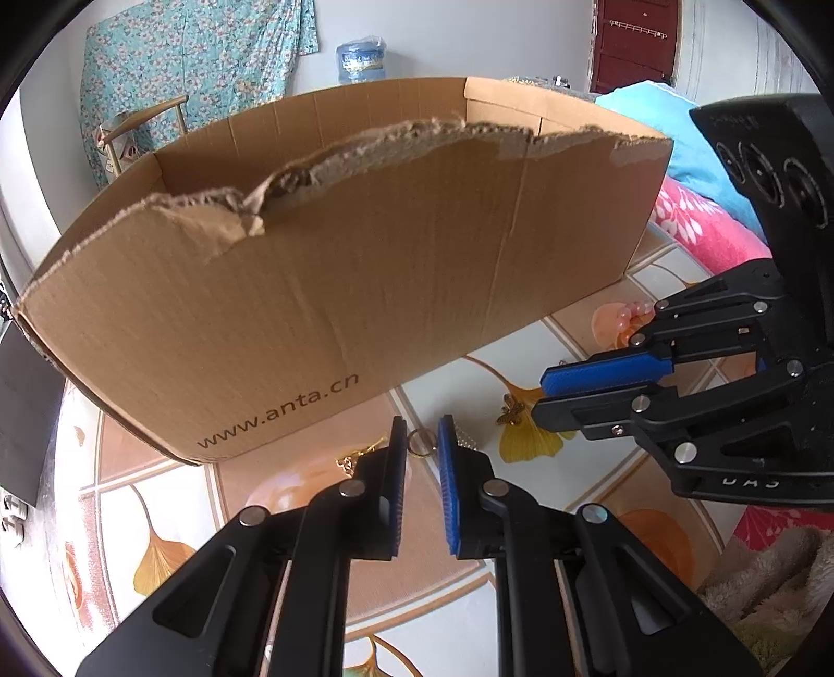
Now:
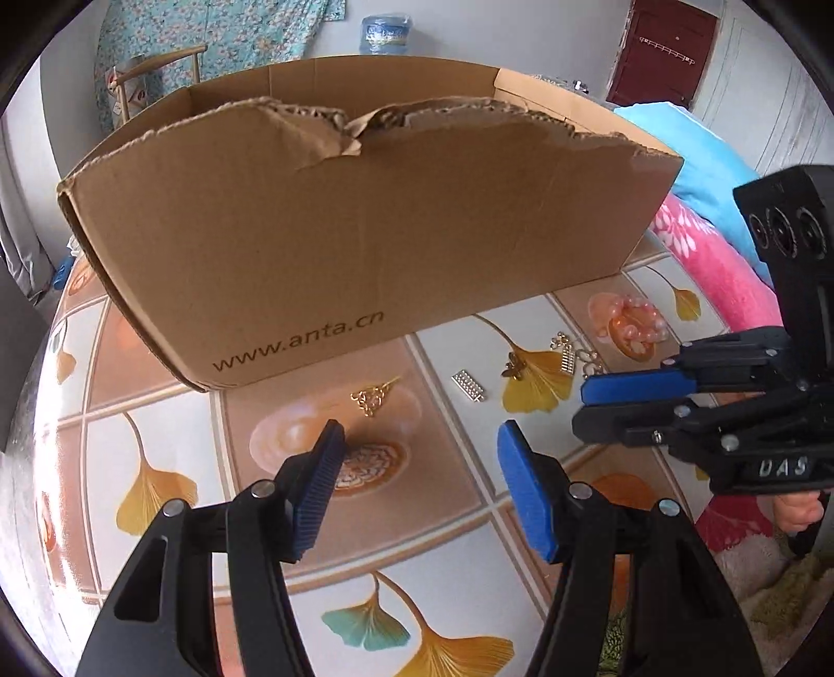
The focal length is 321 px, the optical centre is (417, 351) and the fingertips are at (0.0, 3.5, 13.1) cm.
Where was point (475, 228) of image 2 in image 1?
[438, 271]
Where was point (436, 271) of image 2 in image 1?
[405, 323]
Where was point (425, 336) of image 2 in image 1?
[410, 388]
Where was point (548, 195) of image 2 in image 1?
[519, 216]
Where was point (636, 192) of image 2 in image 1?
[626, 187]
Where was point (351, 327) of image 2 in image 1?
[326, 393]
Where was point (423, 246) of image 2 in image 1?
[380, 302]
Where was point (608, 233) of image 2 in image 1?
[602, 239]
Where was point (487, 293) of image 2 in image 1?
[475, 331]
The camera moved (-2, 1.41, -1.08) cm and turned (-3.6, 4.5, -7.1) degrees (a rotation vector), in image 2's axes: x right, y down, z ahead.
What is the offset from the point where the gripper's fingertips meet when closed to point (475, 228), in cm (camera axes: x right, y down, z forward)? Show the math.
Same point in image 1: (438, 271)
Lens distortion: small
Without the rotation = (438, 271) rotated by (3.6, -4.5, 7.1) degrees = (424, 251)
Shift in x = 424 - 475 = -51 px
Pixels from centre = 424 - 417 = 7 px
Depth = (focal length × move right - pixels from centre × move ahead) / shift = (321 × (-2) - 7 × (-1.08)) / (-51) = (-642 - (-7.56)) / (-51) = -634.44 / (-51) = 12.4 cm
Right of the camera ≈ 2.4 cm
Down from the camera ≈ -5.1 cm
From the fingertips = (right, down, depth) - fingertips = (2.4, -5.1, 12.4) - (0.0, 3.5, 13.1) = (2.4, -8.6, -0.7) cm
Would the fingertips close on that exact spot? no
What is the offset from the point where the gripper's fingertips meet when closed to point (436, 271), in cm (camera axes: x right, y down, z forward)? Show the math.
Same point in image 1: (405, 323)
Lens distortion: small
Without the rotation = (405, 323) rotated by (3.6, -4.5, 7.1) degrees = (384, 299)
Shift in x = 384 - 436 = -52 px
Pixels from centre = 384 - 417 = -33 px
Depth = (focal length × move right - pixels from centre × move ahead) / shift = (321 × (-2) - (-33) × (-1.08)) / (-52) = (-642 - 35.64) / (-52) = -677.64 / (-52) = 13.0 cm
Right of the camera = (x - centre x) × depth / focal length = (436 - 417) × 13.0 / 321 = 0.8 cm
Down from the camera = (y - centre y) × depth / focal length = (271 - 351) × 13.0 / 321 = -3.2 cm
From the fingertips = (right, down, depth) - fingertips = (0.8, -3.2, 13.0) - (0.0, 3.5, 13.1) = (0.8, -6.7, -0.1) cm
Would the fingertips close on that exact spot? no
